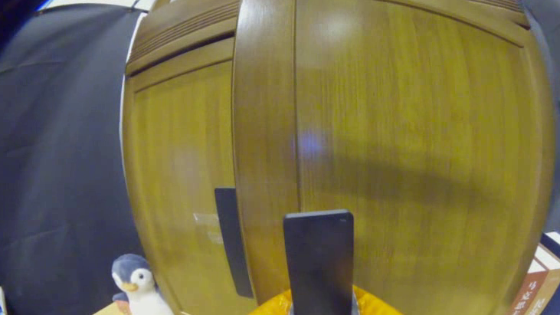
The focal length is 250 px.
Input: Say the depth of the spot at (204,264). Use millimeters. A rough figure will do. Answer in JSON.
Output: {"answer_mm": 307}
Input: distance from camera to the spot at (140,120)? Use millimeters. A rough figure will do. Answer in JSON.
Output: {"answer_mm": 312}
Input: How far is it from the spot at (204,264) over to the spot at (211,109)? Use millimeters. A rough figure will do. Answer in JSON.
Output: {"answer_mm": 230}
